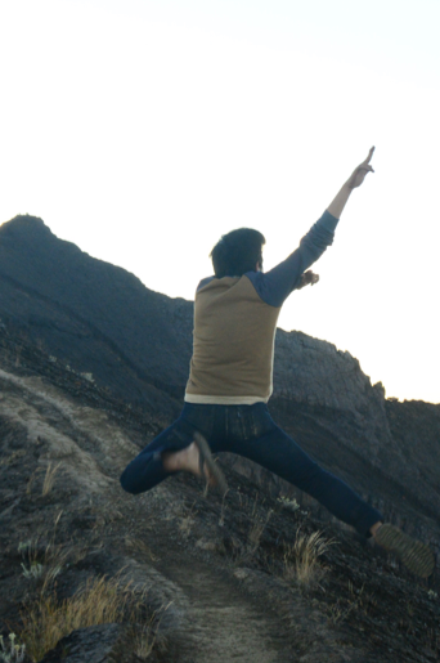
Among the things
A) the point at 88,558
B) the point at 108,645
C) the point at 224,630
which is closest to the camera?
the point at 108,645

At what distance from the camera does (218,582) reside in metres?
5.17

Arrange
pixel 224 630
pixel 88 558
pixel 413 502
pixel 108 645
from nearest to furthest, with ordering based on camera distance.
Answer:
pixel 108 645, pixel 224 630, pixel 88 558, pixel 413 502

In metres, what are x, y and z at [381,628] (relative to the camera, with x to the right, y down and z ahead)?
(1.20, 2.20, 5.18)

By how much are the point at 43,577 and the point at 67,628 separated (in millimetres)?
1271

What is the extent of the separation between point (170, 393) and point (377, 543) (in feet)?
72.7

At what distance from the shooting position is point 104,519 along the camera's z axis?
6104mm

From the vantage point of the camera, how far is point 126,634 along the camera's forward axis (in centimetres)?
365

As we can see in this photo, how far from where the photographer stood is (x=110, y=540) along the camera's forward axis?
18.5 ft

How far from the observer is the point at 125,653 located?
11.4 ft

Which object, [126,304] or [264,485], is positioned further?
[126,304]

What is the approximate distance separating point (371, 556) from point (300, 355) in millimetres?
19491

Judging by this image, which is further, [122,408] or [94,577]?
[122,408]

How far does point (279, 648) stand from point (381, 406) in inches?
1074

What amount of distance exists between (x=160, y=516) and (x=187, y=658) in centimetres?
285

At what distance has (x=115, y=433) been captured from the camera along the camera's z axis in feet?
32.3

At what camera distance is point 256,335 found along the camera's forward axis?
4.30m

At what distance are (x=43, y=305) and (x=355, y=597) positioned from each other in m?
23.2

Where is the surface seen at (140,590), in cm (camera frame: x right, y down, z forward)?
(-51, 167, 458)

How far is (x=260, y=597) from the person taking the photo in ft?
15.9

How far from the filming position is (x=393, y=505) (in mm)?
24262

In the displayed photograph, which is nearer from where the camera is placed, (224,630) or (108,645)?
(108,645)

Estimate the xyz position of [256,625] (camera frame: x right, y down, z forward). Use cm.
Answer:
(22, 180, 429)
